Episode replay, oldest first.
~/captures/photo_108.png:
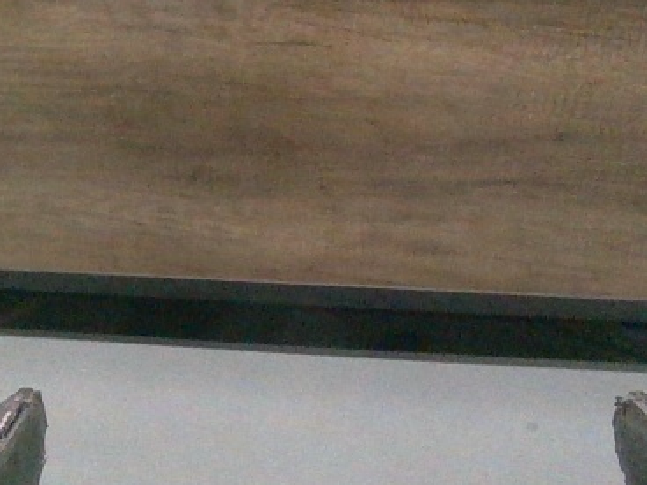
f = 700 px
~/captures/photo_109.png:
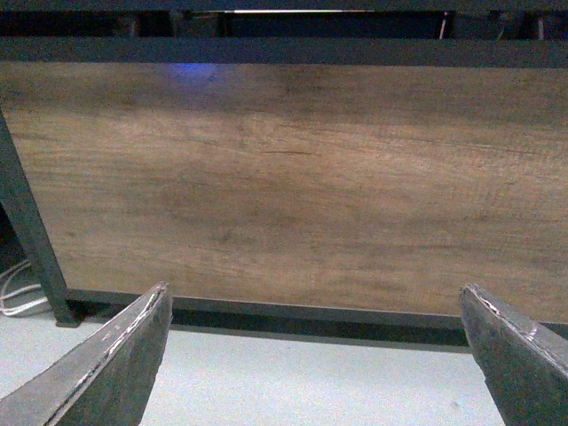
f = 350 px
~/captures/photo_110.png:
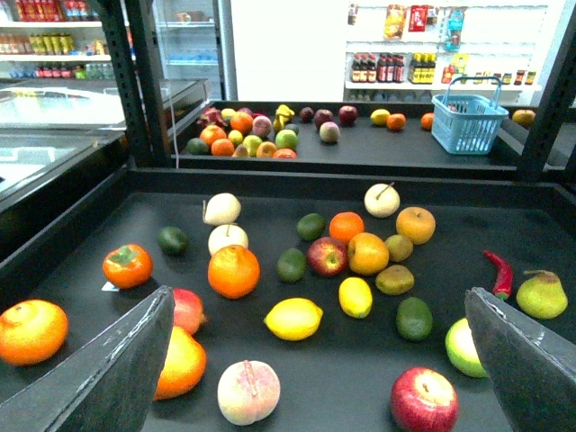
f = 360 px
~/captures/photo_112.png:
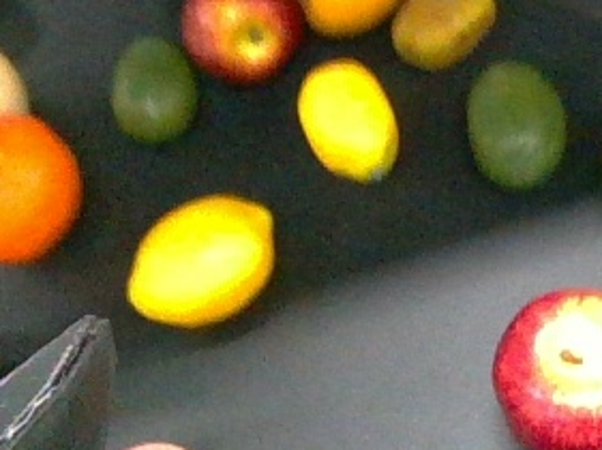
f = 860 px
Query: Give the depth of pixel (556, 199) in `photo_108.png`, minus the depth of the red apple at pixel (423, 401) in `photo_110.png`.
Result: 0.329 m
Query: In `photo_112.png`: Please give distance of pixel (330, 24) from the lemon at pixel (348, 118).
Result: 0.099 m
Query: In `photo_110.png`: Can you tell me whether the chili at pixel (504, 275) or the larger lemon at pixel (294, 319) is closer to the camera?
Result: The larger lemon
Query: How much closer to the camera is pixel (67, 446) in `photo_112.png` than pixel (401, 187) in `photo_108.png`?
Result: 0.688 m
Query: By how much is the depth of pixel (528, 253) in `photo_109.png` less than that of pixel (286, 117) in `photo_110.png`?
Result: 1.475 m
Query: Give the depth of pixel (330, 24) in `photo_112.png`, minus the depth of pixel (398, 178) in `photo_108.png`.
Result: -0.171 m
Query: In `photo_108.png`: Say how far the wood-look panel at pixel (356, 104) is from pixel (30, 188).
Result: 0.385 m
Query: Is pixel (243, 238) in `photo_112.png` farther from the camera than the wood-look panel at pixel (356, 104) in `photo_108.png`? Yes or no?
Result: No
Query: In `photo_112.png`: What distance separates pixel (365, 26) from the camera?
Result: 0.610 m
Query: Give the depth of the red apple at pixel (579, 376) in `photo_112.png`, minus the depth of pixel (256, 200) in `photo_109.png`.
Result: -0.118 m
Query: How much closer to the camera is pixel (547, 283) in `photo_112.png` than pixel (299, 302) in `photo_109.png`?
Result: 0.135 m
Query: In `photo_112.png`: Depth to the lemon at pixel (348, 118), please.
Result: 0.540 m
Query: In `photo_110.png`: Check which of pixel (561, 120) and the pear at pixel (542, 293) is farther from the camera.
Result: Pixel (561, 120)
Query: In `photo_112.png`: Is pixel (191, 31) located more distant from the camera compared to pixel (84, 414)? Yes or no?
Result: Yes
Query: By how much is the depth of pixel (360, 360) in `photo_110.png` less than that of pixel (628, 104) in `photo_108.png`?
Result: 0.147 m
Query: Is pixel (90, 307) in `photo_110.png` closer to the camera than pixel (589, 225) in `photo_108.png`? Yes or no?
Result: Yes
